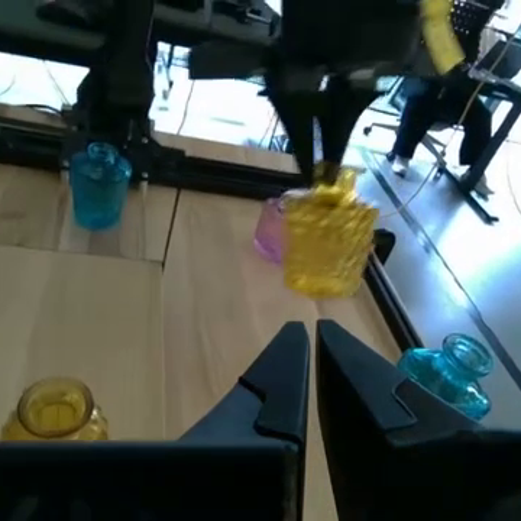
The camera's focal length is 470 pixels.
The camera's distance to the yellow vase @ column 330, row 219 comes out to thirty-five centimetres.
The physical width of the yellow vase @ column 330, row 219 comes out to seven centimetres.
